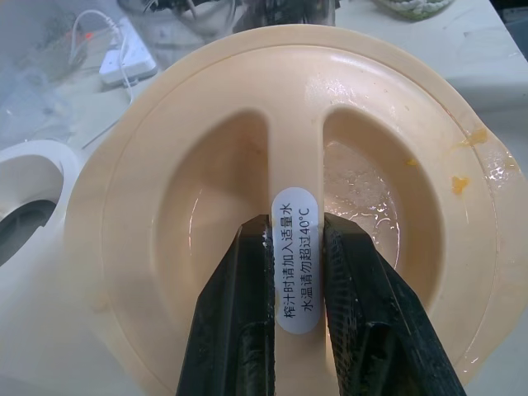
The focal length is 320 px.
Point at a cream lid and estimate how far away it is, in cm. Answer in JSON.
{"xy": [206, 166], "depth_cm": 10.8}
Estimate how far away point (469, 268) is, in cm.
9.5
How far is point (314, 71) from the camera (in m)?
0.10
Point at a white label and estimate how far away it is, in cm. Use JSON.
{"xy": [295, 264], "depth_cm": 8.7}
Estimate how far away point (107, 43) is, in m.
0.51
